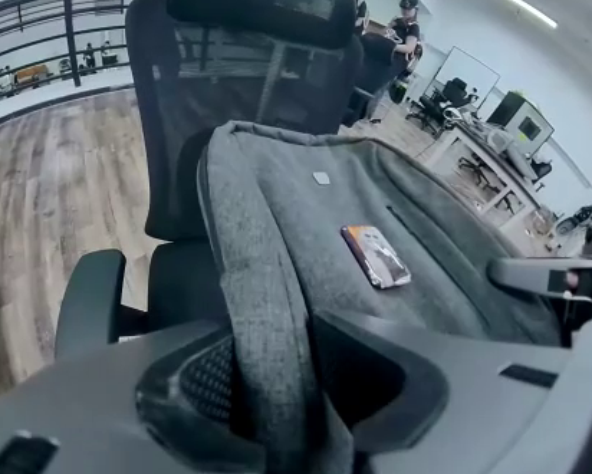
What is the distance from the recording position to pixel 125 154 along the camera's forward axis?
3.412 feet

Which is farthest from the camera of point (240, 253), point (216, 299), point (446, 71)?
point (446, 71)

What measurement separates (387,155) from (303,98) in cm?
26.3

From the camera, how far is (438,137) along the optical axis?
314.7 centimetres

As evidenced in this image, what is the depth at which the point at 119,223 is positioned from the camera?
0.851 m

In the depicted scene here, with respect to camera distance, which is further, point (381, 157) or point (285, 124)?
point (285, 124)

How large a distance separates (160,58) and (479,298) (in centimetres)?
56.5

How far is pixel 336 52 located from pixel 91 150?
148.4cm

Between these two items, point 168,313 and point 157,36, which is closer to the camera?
point 157,36

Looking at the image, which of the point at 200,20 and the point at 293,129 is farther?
the point at 293,129

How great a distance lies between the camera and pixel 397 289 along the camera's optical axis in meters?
0.162

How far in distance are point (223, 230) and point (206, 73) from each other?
371 mm

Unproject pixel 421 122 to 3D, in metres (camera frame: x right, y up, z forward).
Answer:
(2.259, 1.952, 3.201)

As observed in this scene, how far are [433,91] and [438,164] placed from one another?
2.080 meters

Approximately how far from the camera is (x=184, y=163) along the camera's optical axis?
390 millimetres

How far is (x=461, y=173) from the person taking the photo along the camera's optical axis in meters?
2.680

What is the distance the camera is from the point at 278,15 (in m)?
0.269

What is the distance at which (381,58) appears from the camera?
118.0 centimetres

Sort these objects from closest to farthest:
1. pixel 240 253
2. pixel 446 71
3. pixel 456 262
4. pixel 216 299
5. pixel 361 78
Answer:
pixel 240 253
pixel 456 262
pixel 216 299
pixel 361 78
pixel 446 71

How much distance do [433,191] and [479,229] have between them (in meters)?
0.067

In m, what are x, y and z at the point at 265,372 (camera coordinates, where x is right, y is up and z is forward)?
(-0.013, -0.062, 0.092)

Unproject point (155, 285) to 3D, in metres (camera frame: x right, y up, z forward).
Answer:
(-0.295, -0.110, 0.418)

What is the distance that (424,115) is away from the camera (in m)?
3.230
